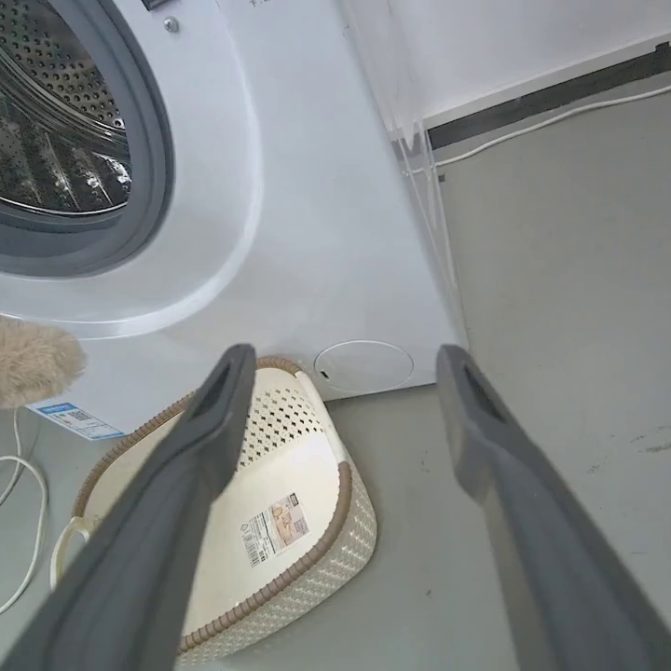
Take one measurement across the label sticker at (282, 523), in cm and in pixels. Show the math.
Real size: about 9.2 cm
Edges: (244, 548), (303, 510)
Apparent size = sqrt((303 - 244)^2 + (548 - 510)^2) = 70 px
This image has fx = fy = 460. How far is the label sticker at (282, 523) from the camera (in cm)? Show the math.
Distance from the camera = focal length * real size / apparent size = 460 * 9.2 / 70 = 60.5 cm
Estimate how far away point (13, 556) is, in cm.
75.9
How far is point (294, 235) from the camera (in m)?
0.398
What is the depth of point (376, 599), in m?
0.519
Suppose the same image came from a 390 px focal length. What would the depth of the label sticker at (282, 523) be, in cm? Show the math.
Distance from the camera = focal length * real size / apparent size = 390 * 9.2 / 70 = 51.3 cm
